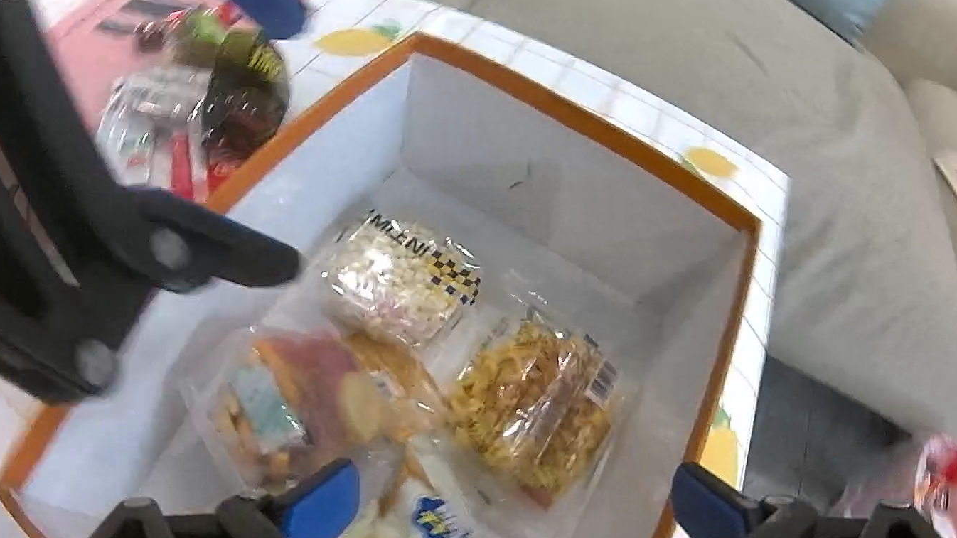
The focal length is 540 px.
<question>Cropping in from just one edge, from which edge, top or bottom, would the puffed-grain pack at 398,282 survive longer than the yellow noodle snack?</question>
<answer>bottom</answer>
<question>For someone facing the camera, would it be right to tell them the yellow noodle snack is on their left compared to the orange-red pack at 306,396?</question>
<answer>yes</answer>
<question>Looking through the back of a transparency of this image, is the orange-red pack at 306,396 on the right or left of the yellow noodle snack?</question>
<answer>right</answer>
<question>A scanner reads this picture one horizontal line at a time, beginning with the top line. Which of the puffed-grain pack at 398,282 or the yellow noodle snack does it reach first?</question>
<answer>the puffed-grain pack</answer>
